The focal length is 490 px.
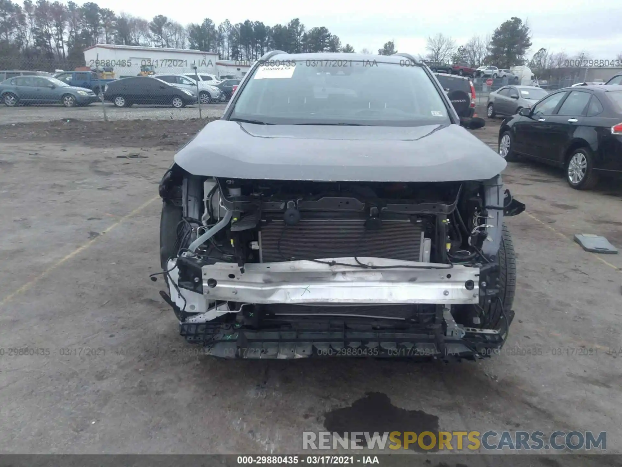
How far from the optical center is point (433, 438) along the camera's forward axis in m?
2.60

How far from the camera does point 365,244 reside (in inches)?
108

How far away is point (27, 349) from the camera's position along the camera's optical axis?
335cm

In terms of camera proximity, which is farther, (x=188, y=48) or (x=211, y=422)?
(x=188, y=48)

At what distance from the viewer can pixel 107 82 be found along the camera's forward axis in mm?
24891

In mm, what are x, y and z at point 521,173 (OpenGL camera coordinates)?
(4035, 1145, -9406)

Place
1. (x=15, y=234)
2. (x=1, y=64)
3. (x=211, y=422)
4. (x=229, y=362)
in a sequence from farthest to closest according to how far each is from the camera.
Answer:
(x=1, y=64), (x=15, y=234), (x=229, y=362), (x=211, y=422)

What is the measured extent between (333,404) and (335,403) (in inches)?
0.6

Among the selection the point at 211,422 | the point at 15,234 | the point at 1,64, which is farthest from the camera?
the point at 1,64

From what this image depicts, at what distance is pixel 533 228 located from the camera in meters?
6.08

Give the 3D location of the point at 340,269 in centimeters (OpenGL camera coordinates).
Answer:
(15, -19, -258)

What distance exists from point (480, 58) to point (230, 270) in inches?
2521

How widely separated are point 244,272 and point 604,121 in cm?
700

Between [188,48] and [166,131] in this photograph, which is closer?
[166,131]

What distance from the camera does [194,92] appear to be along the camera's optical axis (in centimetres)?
2538

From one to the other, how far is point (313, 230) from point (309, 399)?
101 centimetres

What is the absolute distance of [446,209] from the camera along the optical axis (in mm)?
2557

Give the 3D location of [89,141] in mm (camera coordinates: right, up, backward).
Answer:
(-5730, 2385, -12711)

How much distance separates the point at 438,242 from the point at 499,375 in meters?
1.07

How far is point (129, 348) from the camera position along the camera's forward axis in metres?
3.39

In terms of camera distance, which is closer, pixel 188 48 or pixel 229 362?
pixel 229 362

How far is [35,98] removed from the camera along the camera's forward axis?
21.8 metres

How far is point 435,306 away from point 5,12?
63259 mm
